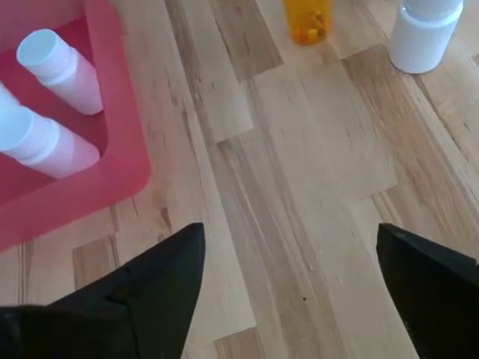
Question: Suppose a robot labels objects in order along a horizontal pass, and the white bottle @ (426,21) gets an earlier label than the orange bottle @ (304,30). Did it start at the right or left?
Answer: right

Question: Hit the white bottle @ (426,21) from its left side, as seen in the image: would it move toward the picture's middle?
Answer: no

